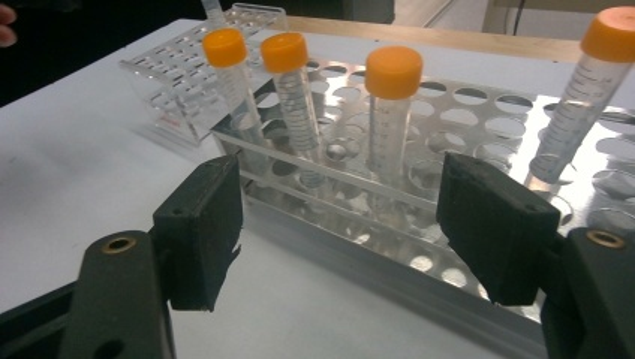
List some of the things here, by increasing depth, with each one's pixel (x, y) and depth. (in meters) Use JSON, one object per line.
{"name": "metal test tube rack", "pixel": [339, 195], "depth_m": 0.187}
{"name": "clear plastic tube rack", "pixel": [175, 83], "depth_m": 0.273}

